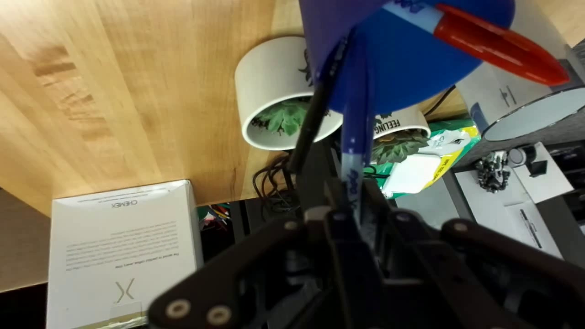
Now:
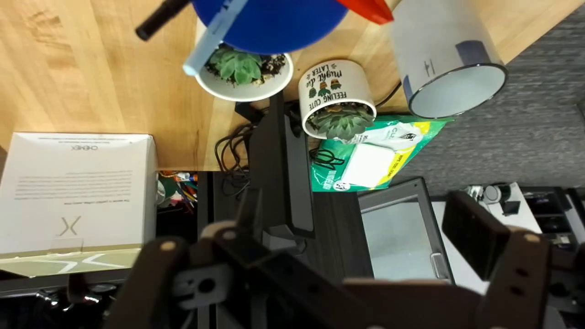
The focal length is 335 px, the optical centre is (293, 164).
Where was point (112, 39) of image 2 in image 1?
[146, 104]
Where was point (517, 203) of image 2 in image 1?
[544, 162]
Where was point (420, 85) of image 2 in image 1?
[498, 115]
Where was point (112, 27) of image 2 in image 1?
[146, 94]
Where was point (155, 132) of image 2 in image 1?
[192, 176]
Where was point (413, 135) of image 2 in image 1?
[461, 140]
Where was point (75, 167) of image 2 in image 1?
[118, 225]
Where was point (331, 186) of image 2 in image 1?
hidden
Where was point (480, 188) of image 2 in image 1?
[503, 153]
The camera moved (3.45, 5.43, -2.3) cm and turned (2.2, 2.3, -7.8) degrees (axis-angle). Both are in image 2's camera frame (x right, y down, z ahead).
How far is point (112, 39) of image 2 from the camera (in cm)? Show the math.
In image 1: (146, 104)
Lens distortion: small
Without the rotation = (146, 104) rotated by (-2.2, -2.3, 7.8) degrees = (140, 96)
Shift in y = 96 − 39 = 57 px
Pixels from centre = 96 − 164 = -68 px
Depth = (focal length × move down − pixels from centre × move ahead) / shift = (335 × 5.43 − (-68) × (-2.3)) / 57 = (1819.05 − 156.4) / 57 = 1662.65 / 57 = 29.2 cm
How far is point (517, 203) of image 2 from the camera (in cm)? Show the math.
In image 1: (544, 162)
Lens distortion: small
Without the rotation = (544, 162) rotated by (-2.2, -2.3, 7.8) degrees = (521, 207)
Shift in x = 521 − 517 = 4 px, too small to triangulate
Depth by eye ≈ 415.1 cm
